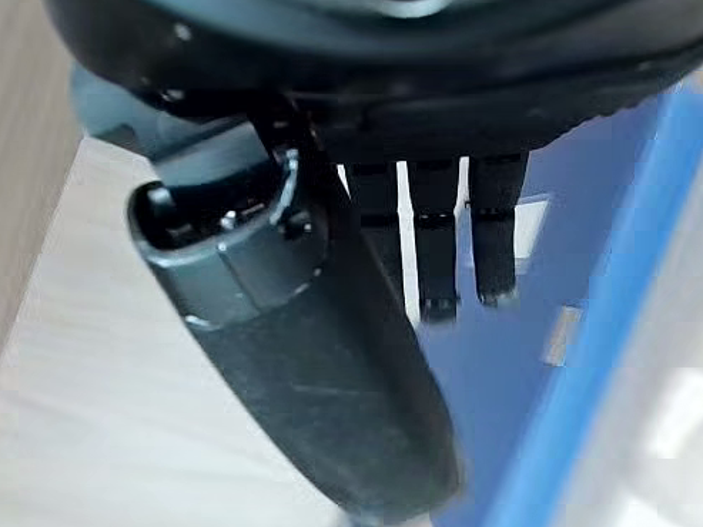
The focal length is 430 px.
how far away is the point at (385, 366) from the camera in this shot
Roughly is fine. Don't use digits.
sixty-eight millimetres
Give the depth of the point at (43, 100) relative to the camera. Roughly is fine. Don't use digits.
three hundred thirty millimetres
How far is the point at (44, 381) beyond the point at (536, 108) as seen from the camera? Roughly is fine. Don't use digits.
three hundred fifteen millimetres
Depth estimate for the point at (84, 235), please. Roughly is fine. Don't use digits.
three hundred seventy-two millimetres
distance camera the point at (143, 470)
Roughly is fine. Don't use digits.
three hundred eighty-nine millimetres
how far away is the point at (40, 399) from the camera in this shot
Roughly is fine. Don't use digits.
three hundred seventy-seven millimetres
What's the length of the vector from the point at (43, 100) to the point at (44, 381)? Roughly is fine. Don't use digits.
two hundred twenty-two millimetres
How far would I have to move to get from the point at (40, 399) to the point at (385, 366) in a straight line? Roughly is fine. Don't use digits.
four hundred sixteen millimetres
